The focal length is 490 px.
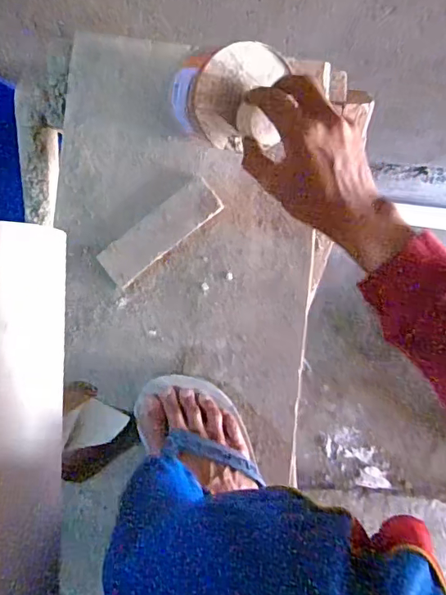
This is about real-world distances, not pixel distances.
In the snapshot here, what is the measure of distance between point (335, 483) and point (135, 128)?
2.38 metres

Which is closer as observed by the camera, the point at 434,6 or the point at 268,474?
the point at 268,474

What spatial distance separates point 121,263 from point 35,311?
0.817 feet

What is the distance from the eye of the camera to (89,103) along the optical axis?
517 mm

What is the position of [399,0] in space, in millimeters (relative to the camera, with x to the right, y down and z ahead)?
(324, -549, 887)

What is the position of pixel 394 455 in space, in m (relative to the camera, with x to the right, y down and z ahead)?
(0.789, 0.727, 2.565)

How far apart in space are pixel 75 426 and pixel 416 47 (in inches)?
41.33

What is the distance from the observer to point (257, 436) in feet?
1.92

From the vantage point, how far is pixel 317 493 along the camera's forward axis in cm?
257.5

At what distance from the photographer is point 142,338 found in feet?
1.81

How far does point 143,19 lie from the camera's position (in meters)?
0.93

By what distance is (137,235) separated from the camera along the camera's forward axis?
53.2 cm

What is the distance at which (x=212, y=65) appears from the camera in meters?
0.41

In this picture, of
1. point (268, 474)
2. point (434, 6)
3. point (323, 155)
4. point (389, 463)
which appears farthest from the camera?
point (389, 463)

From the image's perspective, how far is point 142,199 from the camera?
534mm

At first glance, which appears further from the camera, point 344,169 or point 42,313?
point 344,169

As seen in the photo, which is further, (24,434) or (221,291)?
(221,291)

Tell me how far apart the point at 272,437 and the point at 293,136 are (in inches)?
13.86

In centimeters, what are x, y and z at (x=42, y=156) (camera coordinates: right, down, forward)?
(-22.6, -17.5, 57.1)

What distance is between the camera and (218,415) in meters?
0.54

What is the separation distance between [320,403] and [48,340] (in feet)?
8.01

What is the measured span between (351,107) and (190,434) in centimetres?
41.1

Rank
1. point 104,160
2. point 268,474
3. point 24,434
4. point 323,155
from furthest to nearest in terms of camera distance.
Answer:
point 268,474 → point 104,160 → point 323,155 → point 24,434
